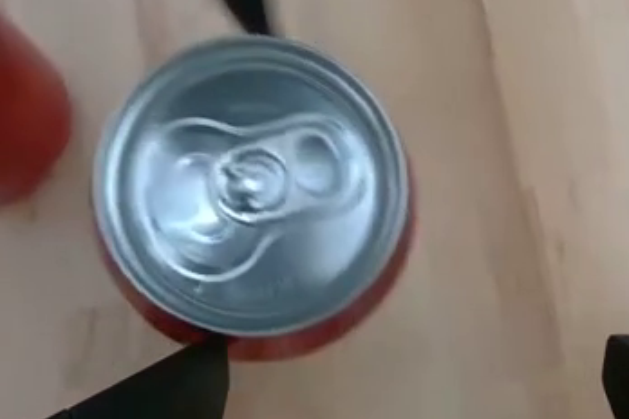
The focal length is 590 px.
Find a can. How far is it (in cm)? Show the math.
Position in the image: (253, 186)
Edge pixels: (141, 313), (366, 88)
Span in the image = sqrt((366 - 141)**2 + (313 - 88)**2) = 318 px
Actual span ~ 5.9 cm
Distance from the camera = focal length * actual span / span in the image = 590 * 5.9 / 318 = 10.9 cm
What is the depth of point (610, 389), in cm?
10.6
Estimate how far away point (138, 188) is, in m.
0.104
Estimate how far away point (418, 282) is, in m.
0.229
